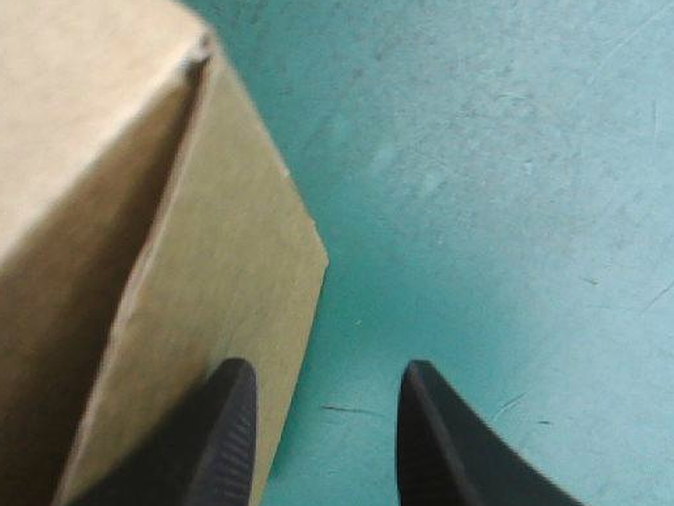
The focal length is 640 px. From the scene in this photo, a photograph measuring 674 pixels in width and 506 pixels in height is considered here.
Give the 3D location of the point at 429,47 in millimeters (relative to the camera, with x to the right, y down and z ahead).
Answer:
(36, -80, 252)

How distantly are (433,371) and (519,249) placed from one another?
0.484ft

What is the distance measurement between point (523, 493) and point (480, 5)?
21.3 centimetres

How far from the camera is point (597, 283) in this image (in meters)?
0.24

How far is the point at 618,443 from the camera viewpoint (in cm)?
24.3

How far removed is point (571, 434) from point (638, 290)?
0.06 m

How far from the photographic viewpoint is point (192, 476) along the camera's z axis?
0.260ft

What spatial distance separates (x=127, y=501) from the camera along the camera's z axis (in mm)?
74

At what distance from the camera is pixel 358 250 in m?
0.26

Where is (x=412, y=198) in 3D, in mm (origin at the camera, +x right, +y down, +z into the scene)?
(29, -22, 254)

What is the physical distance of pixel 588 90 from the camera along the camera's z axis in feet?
0.80

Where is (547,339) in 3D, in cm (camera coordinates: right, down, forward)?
(7.9, 3.2, 24.7)

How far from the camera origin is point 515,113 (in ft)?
0.81

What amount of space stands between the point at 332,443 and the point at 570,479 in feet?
0.29

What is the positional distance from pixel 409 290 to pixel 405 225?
0.03m

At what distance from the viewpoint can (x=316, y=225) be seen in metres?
0.26

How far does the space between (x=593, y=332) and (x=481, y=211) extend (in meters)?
0.06

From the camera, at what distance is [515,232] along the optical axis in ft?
0.81
